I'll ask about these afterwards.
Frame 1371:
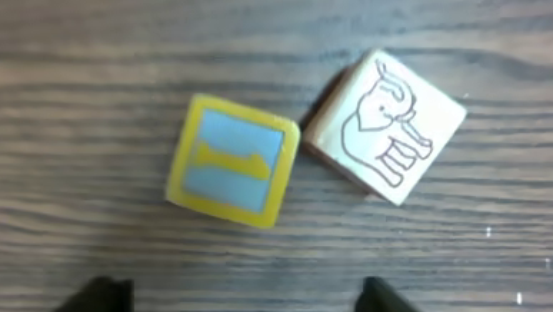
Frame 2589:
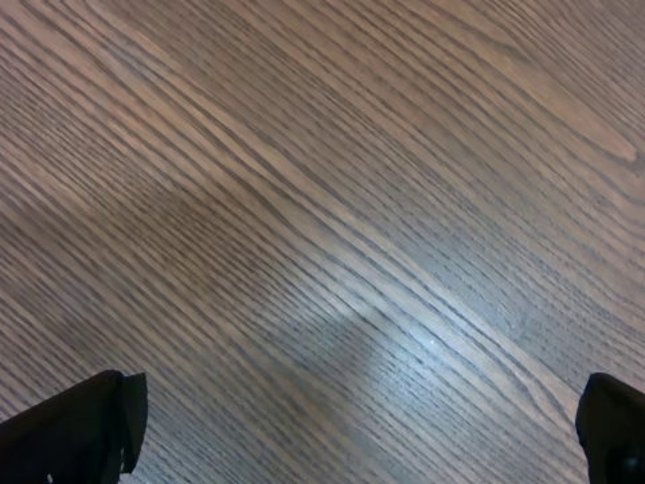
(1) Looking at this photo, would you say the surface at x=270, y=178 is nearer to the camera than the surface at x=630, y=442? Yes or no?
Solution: no
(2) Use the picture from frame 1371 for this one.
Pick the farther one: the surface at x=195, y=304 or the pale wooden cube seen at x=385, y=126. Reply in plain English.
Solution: The surface at x=195, y=304 is the farther one.
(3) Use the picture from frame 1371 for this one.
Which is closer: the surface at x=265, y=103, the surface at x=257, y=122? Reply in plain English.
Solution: I'd say the surface at x=257, y=122.
